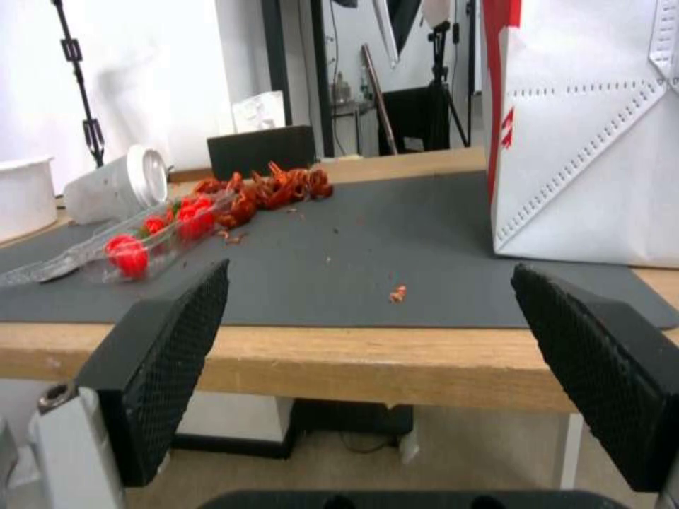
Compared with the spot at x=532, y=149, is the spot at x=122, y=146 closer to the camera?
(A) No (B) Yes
A
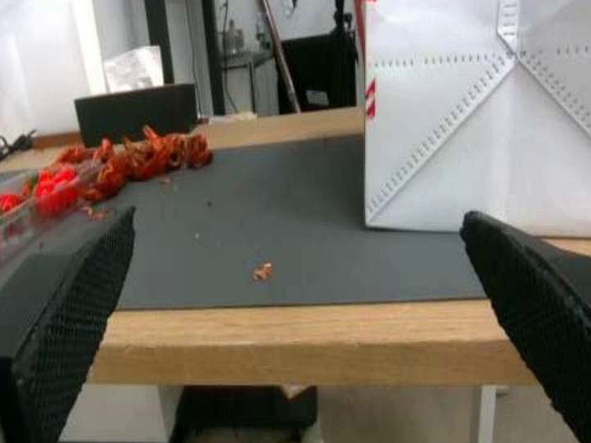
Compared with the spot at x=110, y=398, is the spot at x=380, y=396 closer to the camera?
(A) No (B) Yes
A
